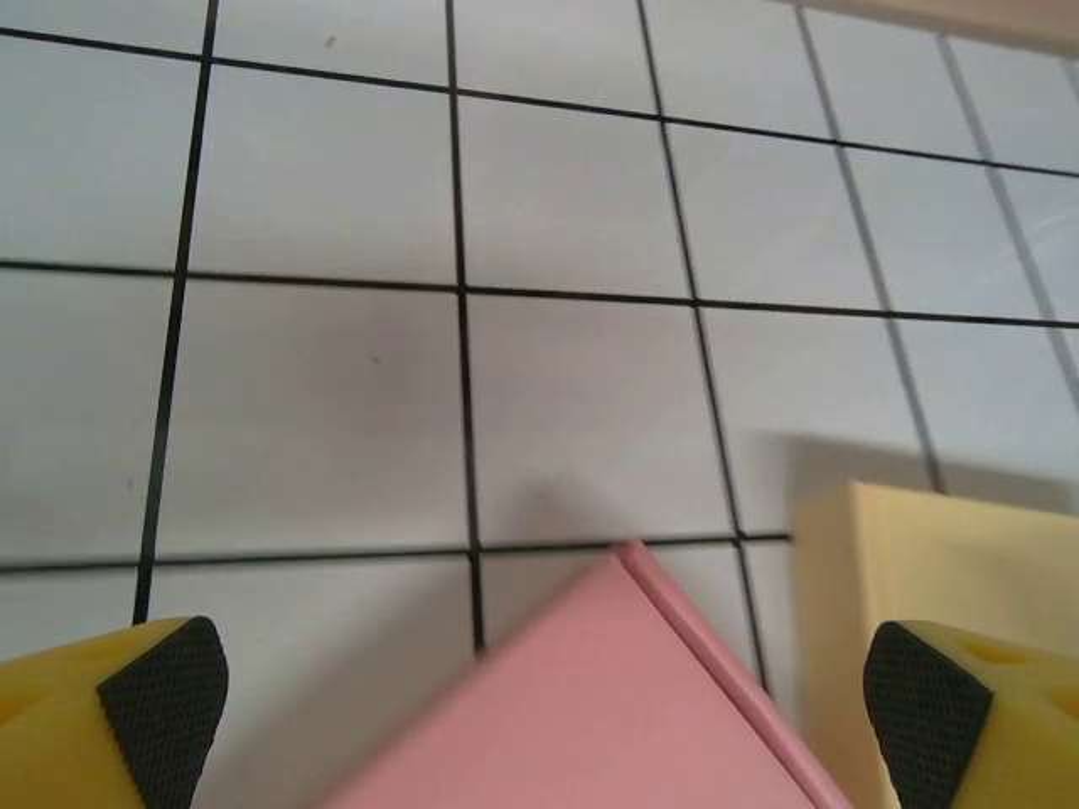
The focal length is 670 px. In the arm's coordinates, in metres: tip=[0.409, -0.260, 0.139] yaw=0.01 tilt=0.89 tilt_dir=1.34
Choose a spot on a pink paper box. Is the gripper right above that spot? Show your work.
Pink paper box: at (616, 707)
Spot straight below the gripper: (428, 671)
Gap right in the picture ≈ 0.062 m
Gap up in the picture ≈ -0.011 m
Picture right, in the arm's axes = (cos(yaw), sin(yaw)) = (cos(0.01), sin(0.01)) = (1.000, 0.010)
Picture up, in the arm's axes = (-sin(yaw), cos(yaw)) = (-0.010, 1.000)
Move = gap right × picture right + gap up × picture up = 0.062 × (1.000, 0.010) + (-0.011) × (-0.010, 1.000) = (0.062, -0.010) m
Target = tip + move = (0.409, -0.260) + (0.062, -0.010) = (0.471, -0.270) m
Distance to move = √(0.062² + (-0.010)²) = 0.063 m
Lined up (within 0.02 m)? 0.063 ≥ 0.02, so no
